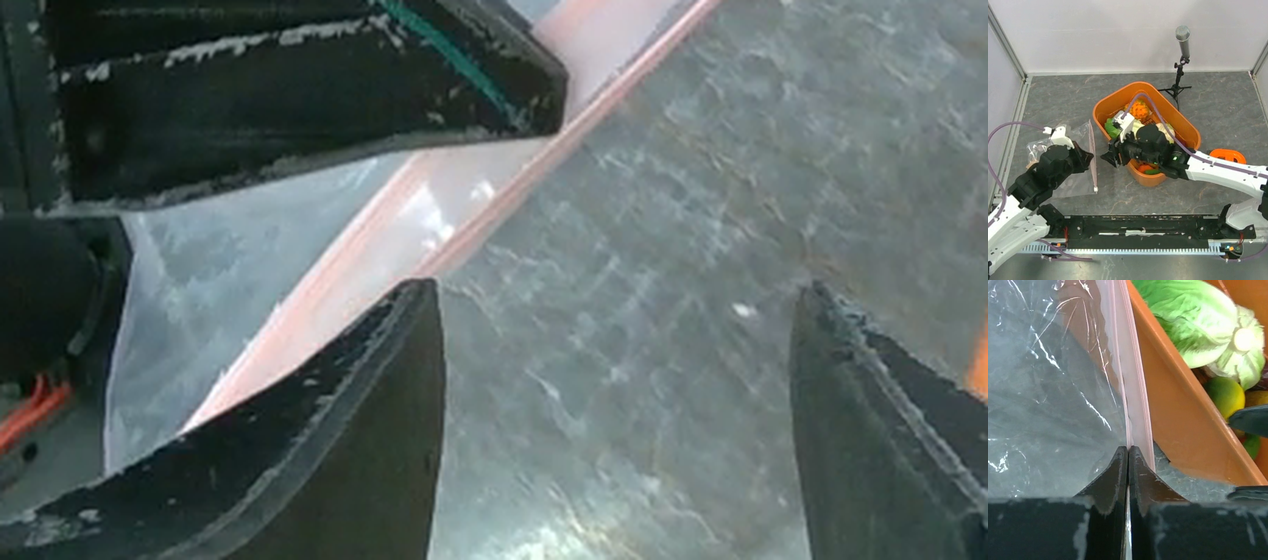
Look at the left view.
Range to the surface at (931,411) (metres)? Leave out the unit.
0.099
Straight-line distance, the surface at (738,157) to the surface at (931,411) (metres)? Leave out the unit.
0.289
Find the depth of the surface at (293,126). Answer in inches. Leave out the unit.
7.6
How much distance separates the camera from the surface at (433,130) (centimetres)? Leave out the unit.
19.9
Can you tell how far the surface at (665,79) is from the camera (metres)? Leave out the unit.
0.397
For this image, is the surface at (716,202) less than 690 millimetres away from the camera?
Yes
